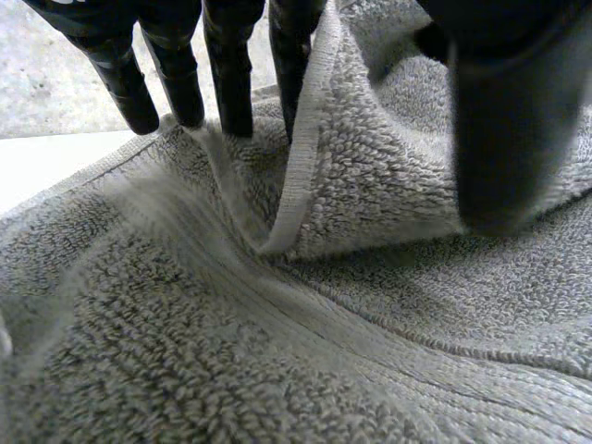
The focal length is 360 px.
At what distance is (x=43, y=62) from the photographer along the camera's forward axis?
555 millimetres

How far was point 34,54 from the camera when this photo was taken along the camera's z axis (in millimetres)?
544

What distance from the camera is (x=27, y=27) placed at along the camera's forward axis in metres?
0.529
